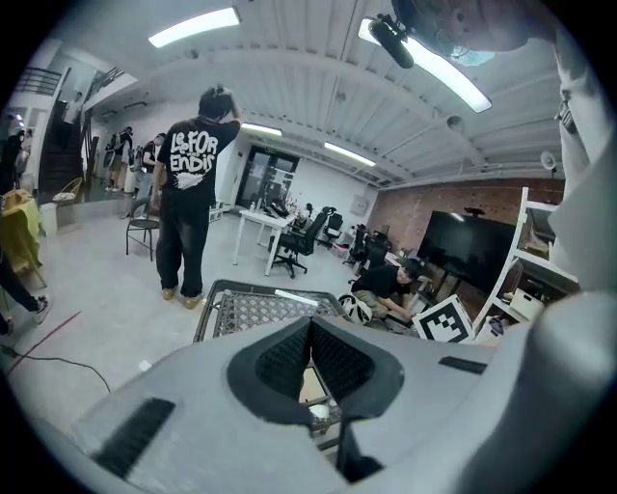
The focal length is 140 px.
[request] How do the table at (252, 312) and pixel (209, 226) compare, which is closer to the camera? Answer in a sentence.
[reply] The table at (252, 312) is in front.
